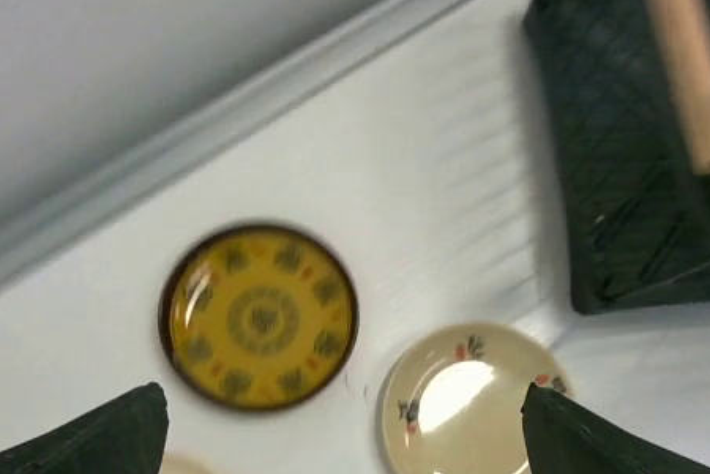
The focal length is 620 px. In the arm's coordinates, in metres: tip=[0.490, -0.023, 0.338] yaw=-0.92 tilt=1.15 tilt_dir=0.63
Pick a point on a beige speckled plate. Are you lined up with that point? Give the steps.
Beige speckled plate: pixel (456, 387)
Where the gripper would land, going straight down: (345, 471)
Gap right in the image ≈ 0.087 m
Gap up in the image ≈ 0.062 m
Image right, in the arm's axes = (cos(yaw), sin(yaw)) = (cos(-0.92), sin(-0.92)) = (0.606, -0.796)
Image up, in the arm's axes = (-sin(yaw), cos(yaw)) = (0.796, 0.606)
Move = gap right × image right + gap up × image up = 0.087 × (0.606, -0.796) + 0.062 × (0.796, 0.606) = (0.102, -0.032) m
New position = tip + move = (0.490, -0.023) + (0.102, -0.032) = (0.592, -0.055) m
Distance to move = √(0.102² + (-0.032)²) = 0.107 m
Lined up (within 0.02 m)? 0.107 ≥ 0.02, so no
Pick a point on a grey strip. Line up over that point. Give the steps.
Grey strip: pixel (60, 220)
Where the gripper would land, going straight down: (345, 471)
Gap right in the image ≈ -0.232 m
Gap up in the image ≈ 0.199 m
Image right, in the arm's axes = (cos(yaw), sin(yaw)) = (cos(-0.92), sin(-0.92)) = (0.606, -0.796)
Image up, in the arm's axes = (-sin(yaw), cos(yaw)) = (0.796, 0.606)
Move = gap right × image right + gap up × image up = -0.232 × (0.606, -0.796) + 0.199 × (0.796, 0.606) = (0.018, 0.305) m
New position = tip + move = (0.490, -0.023) + (0.018, 0.305) = (0.508, 0.282) m
Distance to move = √(0.018² + 0.305²) = 0.306 m
Lined up before moving (within 0.02 m)? 0.306 ≥ 0.02, so no
